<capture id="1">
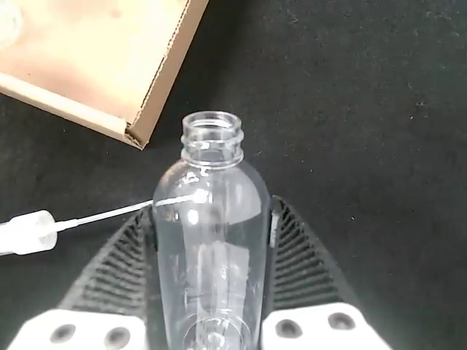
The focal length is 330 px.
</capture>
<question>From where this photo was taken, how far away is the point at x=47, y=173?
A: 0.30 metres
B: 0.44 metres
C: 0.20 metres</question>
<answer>C</answer>
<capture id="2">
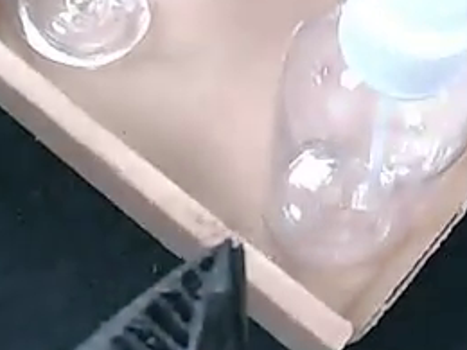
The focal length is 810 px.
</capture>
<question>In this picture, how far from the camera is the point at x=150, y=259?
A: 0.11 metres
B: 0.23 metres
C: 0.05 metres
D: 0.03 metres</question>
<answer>B</answer>
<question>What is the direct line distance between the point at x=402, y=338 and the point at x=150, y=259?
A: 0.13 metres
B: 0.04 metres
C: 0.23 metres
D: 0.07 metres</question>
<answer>D</answer>
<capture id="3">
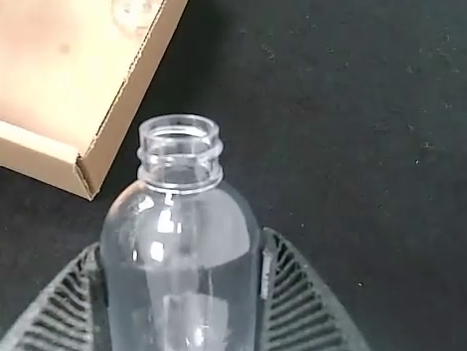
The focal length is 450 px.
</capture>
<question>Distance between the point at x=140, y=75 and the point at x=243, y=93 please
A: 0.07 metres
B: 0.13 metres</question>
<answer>A</answer>
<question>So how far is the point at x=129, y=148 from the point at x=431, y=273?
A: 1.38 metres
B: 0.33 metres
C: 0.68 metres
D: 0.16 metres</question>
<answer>D</answer>
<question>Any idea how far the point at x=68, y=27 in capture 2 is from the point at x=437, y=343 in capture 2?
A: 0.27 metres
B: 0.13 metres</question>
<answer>B</answer>
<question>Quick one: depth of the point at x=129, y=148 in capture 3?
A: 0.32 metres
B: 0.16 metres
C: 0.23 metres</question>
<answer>C</answer>
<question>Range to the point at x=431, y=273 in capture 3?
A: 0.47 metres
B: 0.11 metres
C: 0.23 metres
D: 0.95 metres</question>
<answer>C</answer>
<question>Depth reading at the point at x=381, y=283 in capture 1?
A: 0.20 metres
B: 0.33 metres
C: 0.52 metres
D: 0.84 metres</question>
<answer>A</answer>
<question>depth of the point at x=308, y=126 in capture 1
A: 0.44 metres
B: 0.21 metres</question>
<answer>B</answer>
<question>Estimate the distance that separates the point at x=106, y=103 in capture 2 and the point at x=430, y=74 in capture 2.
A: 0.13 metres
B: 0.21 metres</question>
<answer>A</answer>
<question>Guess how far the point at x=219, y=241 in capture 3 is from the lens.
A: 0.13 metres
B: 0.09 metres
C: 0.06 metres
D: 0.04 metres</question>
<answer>A</answer>
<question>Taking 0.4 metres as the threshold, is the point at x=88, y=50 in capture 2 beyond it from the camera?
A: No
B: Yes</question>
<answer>A</answer>
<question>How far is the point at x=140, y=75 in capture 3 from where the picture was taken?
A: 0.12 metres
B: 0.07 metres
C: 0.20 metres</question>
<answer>C</answer>
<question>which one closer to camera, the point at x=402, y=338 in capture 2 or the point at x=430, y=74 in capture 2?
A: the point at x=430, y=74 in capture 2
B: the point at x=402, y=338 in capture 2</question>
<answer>A</answer>
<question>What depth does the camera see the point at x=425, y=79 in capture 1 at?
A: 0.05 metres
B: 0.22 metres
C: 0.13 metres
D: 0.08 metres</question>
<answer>B</answer>
